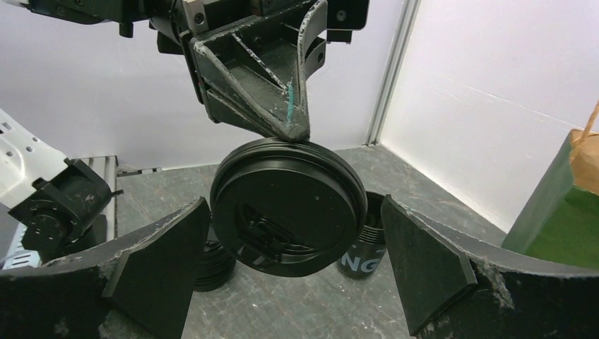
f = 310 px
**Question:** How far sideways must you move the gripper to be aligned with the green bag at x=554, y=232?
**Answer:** Just about 8.9 inches right.

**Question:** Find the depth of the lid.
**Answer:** Maybe 5.9 inches.

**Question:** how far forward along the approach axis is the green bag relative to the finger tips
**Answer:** Roughly 1.7 inches.

